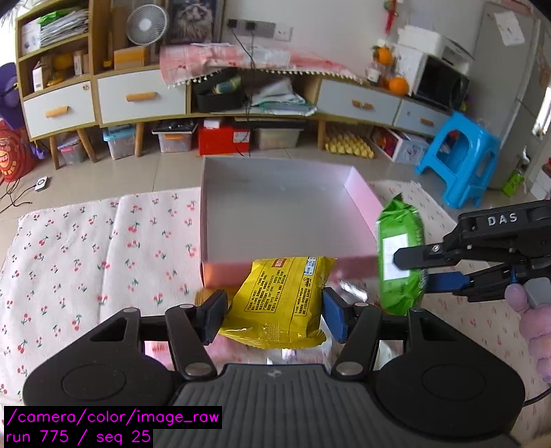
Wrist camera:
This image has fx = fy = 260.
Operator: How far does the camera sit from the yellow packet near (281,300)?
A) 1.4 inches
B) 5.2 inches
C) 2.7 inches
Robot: B
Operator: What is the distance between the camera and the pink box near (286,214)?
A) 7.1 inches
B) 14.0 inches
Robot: B
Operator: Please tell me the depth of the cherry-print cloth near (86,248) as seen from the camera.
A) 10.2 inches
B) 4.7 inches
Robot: A
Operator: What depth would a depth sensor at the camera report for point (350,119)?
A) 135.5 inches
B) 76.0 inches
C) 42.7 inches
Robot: C
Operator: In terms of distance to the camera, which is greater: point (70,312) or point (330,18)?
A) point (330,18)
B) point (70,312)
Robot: A
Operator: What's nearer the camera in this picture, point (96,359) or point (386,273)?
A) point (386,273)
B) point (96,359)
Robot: B
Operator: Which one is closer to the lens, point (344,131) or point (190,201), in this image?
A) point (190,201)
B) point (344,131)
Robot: A
